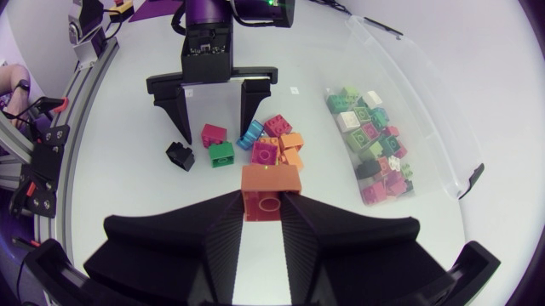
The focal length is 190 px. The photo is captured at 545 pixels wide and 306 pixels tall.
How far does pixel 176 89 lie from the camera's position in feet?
0.669

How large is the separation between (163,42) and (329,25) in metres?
0.544

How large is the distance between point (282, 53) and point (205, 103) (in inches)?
9.06

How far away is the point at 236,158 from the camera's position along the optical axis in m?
0.277

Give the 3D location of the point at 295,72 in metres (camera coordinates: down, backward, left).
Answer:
(-0.152, -0.393, -0.065)

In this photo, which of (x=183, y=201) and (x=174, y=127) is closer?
(x=183, y=201)

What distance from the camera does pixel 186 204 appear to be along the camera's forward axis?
0.763 ft

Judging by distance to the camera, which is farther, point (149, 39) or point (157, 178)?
point (149, 39)

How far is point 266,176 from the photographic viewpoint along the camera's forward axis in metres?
0.098

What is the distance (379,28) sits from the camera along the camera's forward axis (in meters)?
0.242

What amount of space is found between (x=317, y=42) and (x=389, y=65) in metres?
0.364

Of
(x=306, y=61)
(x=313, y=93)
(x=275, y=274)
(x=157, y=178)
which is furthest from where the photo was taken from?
(x=306, y=61)

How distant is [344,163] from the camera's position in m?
0.306

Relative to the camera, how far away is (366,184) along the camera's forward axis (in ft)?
0.877

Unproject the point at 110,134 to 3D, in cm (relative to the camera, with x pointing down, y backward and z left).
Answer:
(-1.5, -25.2, 26.2)

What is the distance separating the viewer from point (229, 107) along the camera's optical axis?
31.8 cm

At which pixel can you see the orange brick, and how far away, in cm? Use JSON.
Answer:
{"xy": [272, 189], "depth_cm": 9.2}

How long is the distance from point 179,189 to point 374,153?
0.905ft
